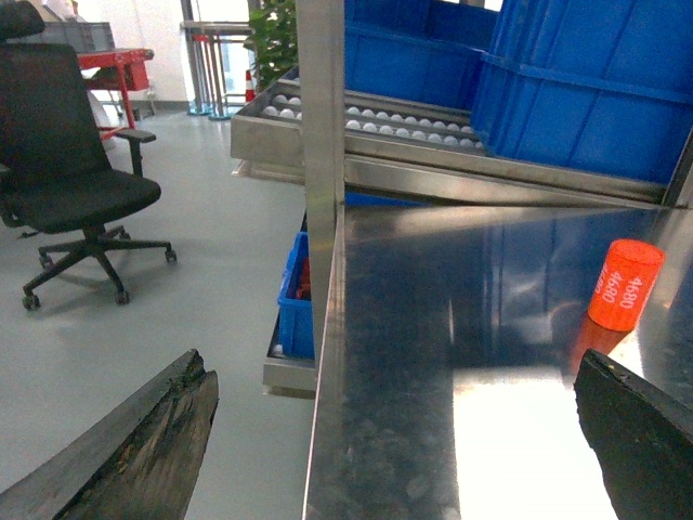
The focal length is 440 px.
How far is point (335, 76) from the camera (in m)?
0.624
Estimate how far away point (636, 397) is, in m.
0.081
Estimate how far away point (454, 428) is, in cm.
34.0
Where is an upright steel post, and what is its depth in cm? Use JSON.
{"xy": [322, 103], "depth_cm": 64.7}
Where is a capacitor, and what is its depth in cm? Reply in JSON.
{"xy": [625, 284], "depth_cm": 42.2}
